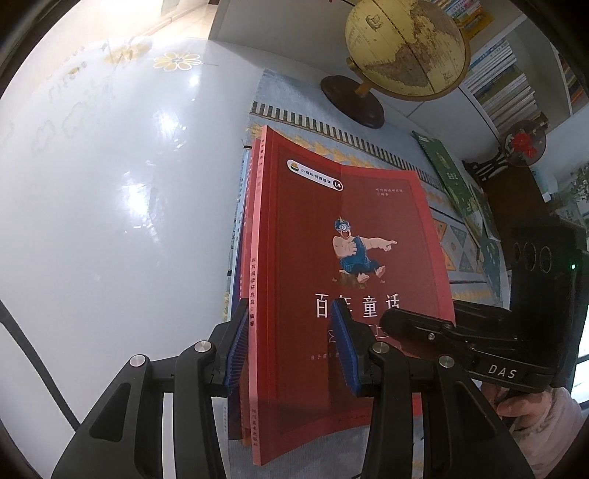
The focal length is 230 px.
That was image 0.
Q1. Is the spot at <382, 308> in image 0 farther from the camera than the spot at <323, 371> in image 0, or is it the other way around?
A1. The spot at <382, 308> in image 0

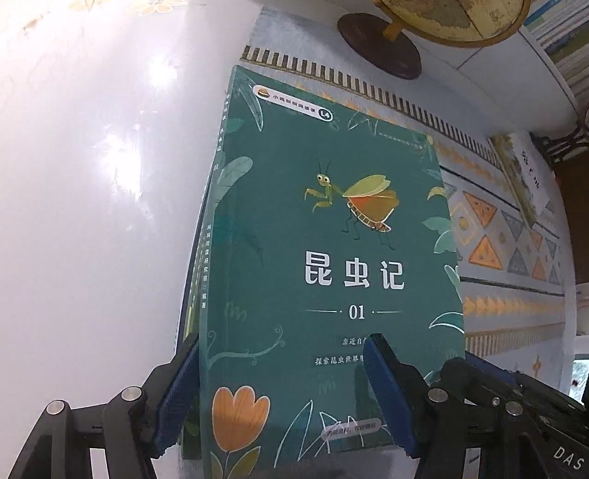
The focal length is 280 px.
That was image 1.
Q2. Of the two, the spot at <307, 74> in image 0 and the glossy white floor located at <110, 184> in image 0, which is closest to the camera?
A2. The glossy white floor located at <110, 184> in image 0

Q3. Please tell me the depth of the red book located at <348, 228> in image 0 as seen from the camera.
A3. 0.168 m

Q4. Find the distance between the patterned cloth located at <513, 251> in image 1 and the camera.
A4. 0.315 m

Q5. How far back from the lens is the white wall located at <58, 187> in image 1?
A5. 0.156 m

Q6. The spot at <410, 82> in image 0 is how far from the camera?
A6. 0.221 m

